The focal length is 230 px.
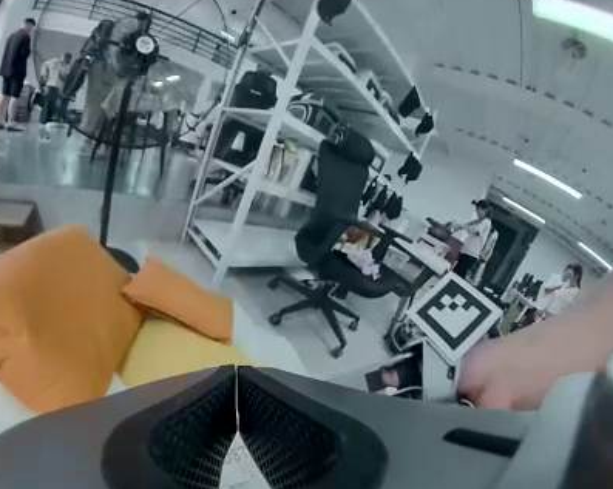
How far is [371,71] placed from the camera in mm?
1542

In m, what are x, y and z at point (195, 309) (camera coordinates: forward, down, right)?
(0.619, 0.195, -0.319)

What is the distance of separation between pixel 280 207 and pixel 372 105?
1.265 metres

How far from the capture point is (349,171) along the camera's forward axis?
1.457 metres

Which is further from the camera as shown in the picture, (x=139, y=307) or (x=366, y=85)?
(x=366, y=85)

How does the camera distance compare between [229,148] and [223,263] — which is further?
[229,148]

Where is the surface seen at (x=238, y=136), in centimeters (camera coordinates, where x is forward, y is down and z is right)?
(183.6, -93.2, -53.6)

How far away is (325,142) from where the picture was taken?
4.210ft

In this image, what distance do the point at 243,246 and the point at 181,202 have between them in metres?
0.563

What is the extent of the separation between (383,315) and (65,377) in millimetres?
2177

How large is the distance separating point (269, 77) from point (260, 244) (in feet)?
4.482

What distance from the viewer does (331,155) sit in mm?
1318

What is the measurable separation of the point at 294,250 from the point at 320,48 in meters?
1.423

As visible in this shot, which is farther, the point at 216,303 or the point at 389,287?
the point at 389,287

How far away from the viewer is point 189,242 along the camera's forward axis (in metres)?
1.635

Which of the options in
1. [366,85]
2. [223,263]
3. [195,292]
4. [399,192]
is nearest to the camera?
[195,292]

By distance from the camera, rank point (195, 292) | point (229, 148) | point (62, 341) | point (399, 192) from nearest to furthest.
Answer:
point (62, 341), point (195, 292), point (229, 148), point (399, 192)

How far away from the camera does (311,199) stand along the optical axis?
1544 millimetres

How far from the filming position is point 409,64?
8.213ft

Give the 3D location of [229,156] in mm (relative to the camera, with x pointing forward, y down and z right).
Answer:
(1865, -768, -629)

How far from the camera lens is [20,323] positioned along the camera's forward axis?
184 mm

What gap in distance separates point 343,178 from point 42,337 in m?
1.488

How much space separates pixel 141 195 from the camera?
1.282m
